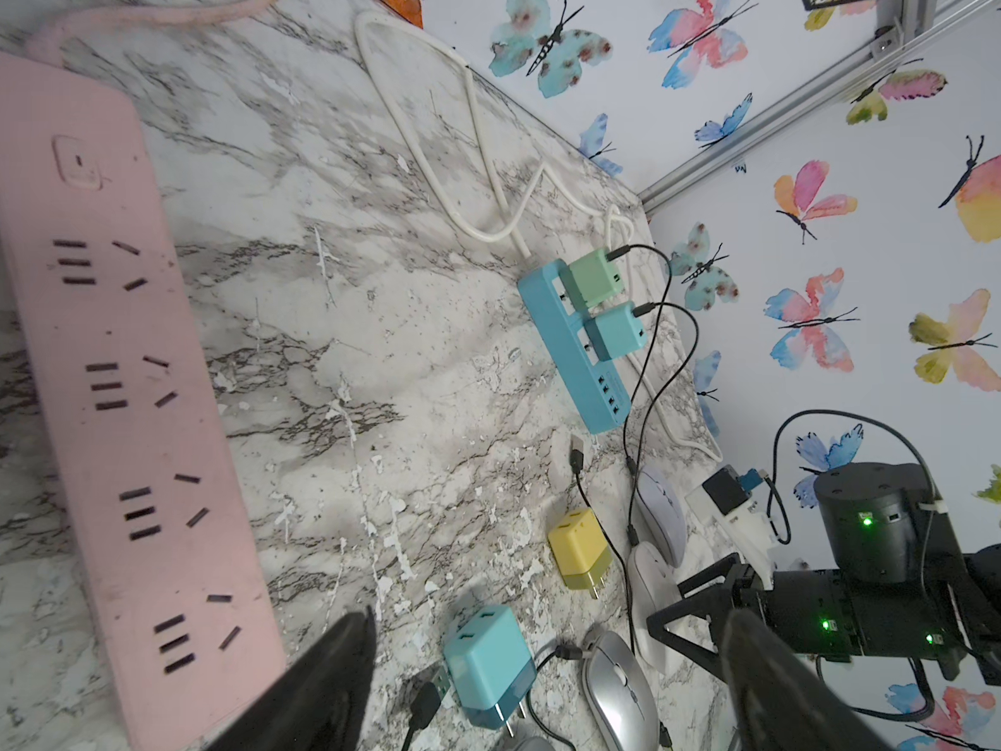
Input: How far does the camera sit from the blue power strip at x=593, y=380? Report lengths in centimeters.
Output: 39.7 centimeters.
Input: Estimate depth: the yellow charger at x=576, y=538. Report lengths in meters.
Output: 0.317 meters.
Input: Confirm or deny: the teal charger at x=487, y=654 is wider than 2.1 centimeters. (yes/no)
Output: Yes.
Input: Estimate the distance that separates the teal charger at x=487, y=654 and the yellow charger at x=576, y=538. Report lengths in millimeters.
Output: 107 millimeters.
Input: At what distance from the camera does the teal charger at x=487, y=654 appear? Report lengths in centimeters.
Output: 23.0 centimeters.
